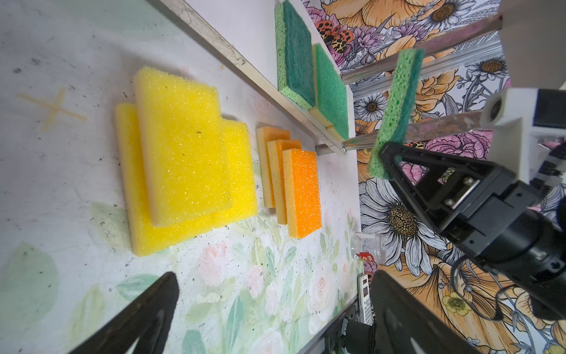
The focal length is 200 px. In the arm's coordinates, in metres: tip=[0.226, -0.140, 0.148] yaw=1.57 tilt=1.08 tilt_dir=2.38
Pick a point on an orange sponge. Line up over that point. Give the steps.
Orange sponge: pixel (299, 161)
Going straight down, the gripper lands at: (149, 255)
Error right in the picture ~ 0.158 m
Error up in the picture ~ 0.104 m
Picture right, in the arm's axes = (cos(yaw), sin(yaw)) = (cos(1.57), sin(1.57)) = (0.001, 1.000)
Picture up, in the arm's axes = (-sin(yaw), cos(yaw)) = (-1.000, 0.001)
Move = error right * picture right + error up * picture up = 0.158 * (0.001, 1.000) + 0.104 * (-1.000, 0.001) = (-0.104, 0.158) m
New position = tip + move = (0.226, -0.140) + (-0.104, 0.158) = (0.122, 0.018) m
Length of the move = sqrt((-0.104)**2 + 0.158**2) = 0.189 m
Already lined up (within 0.02 m)? 0.189 >= 0.02, so no
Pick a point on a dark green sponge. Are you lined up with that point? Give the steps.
Dark green sponge: pixel (331, 109)
Going straight down, the gripper lands at: (149, 255)
Error right in the picture ~ 0.229 m
Error up in the picture ~ 0.203 m
Picture right, in the arm's axes = (cos(yaw), sin(yaw)) = (cos(1.57), sin(1.57)) = (0.001, 1.000)
Picture up, in the arm's axes = (-sin(yaw), cos(yaw)) = (-1.000, 0.001)
Move = error right * picture right + error up * picture up = 0.229 * (0.001, 1.000) + 0.203 * (-1.000, 0.001) = (-0.203, 0.229) m
New position = tip + move = (0.226, -0.140) + (-0.203, 0.229) = (0.023, 0.089) m
Length of the move = sqrt((-0.203)**2 + 0.229**2) = 0.306 m
Lined up (within 0.02 m)? 0.306 >= 0.02, so no
